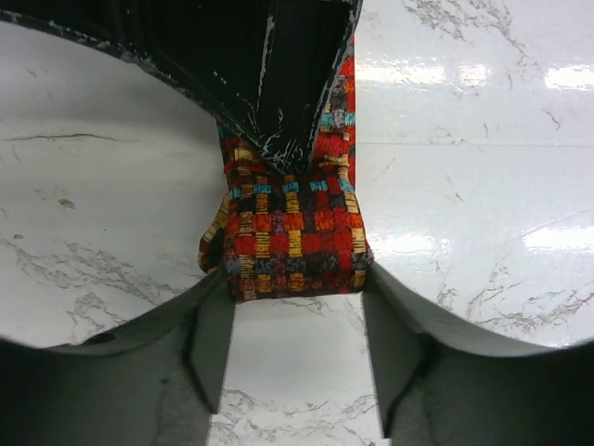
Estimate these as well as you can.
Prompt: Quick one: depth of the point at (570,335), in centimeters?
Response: about 21.2 centimeters

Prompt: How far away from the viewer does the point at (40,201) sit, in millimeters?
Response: about 166 millimeters

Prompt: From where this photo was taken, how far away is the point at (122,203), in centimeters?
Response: about 17.0 centimeters

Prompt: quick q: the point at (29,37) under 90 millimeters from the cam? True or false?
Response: false

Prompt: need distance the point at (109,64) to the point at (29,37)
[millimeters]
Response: about 33 millimeters

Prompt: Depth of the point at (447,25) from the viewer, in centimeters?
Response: about 16.9 centimeters

